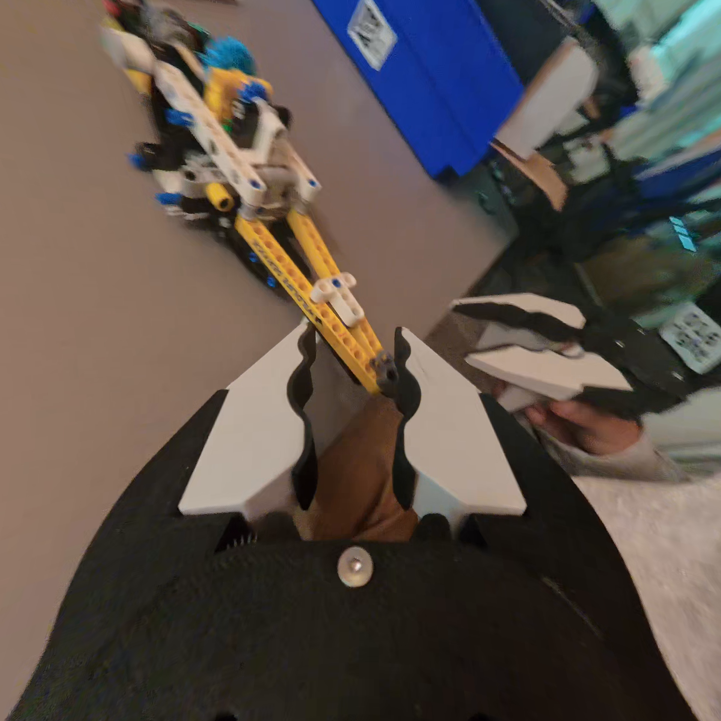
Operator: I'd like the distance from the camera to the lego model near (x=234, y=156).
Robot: Its depth is about 12.6 centimeters.
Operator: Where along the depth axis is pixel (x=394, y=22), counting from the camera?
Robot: It's 26.5 centimeters away.
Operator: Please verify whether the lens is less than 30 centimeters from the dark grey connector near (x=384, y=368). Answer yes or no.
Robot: yes
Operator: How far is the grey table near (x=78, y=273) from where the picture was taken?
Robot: About 11.9 centimeters from the camera.
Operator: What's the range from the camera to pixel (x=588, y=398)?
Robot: The camera is 17.4 centimeters from pixel (x=588, y=398).
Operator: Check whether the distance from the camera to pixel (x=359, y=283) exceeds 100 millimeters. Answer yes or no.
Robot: yes
